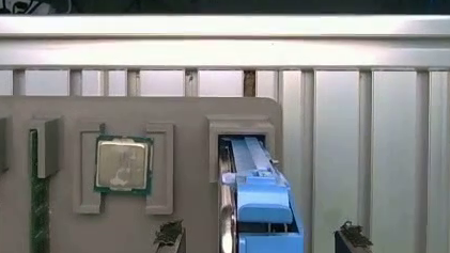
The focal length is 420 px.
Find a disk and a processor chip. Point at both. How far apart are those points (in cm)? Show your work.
Disk: at (259, 204), depth ~ 13.5 cm
Processor chip: at (123, 165), depth ~ 27.0 cm
Gap in the image plane ~ 7.5 cm
Depth gap = 27.0 - 13.5 = 13.5 cm
Total distance = sqrt(gap in the image plane**2 + depth gap**2) = sqrt(7.5**2 + 13.5**2) = 15.4 cm
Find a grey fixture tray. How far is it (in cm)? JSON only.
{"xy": [133, 113], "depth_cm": 28.1}
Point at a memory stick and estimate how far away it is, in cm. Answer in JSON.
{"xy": [35, 210], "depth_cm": 26.3}
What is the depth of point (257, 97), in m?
0.284
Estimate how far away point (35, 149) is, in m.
0.260
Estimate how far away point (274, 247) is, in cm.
13.2
